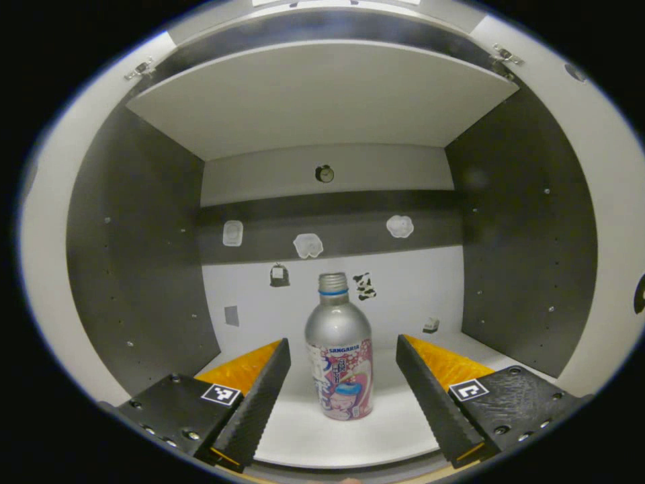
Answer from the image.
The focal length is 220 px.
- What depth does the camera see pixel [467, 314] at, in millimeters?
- 308 mm
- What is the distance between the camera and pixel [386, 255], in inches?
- 12.8 in
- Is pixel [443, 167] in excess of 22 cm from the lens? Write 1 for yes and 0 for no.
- 1
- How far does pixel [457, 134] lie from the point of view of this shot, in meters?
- 0.277 m
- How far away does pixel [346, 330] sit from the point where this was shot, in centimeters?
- 14.9 cm
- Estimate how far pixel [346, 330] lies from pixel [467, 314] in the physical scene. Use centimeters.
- 30.2 cm
